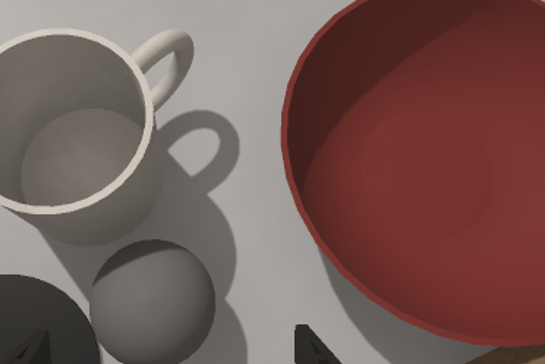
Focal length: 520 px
The distance separating the ball from the fingertips is seven centimetres.
From the end effector fingertips to the mug it is eighteen centimetres.
Aiming the end effector at the bowl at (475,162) requires, in the camera image, a move up.
Only counting the approach direction, the bowl is forward of the fingertip plane by sixteen centimetres.
Compared with the fingertips, the bowl sits off to the side by sixteen centimetres to the right.
